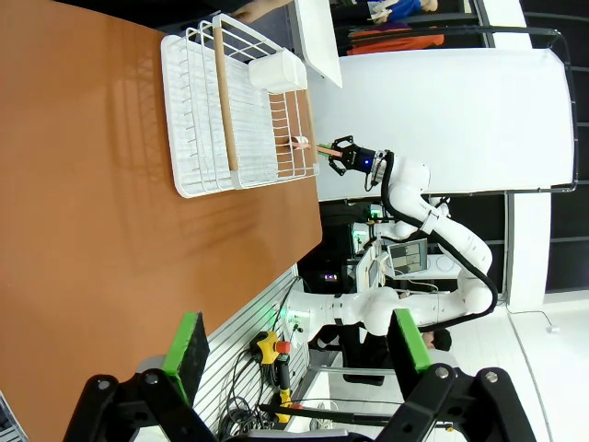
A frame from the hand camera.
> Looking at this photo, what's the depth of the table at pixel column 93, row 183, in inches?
15.5 in.
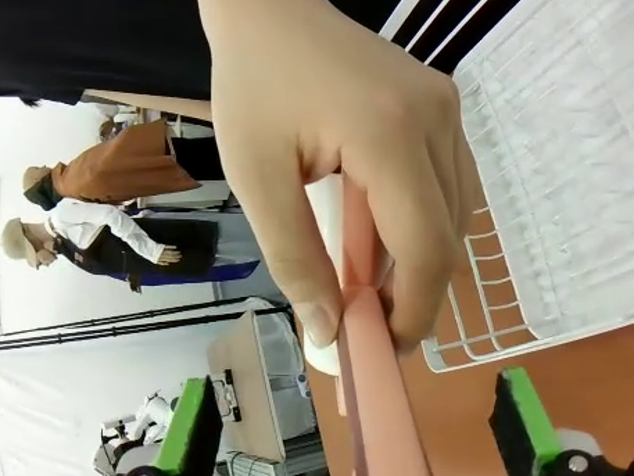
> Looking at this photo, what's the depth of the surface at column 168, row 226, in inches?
93.6 in.
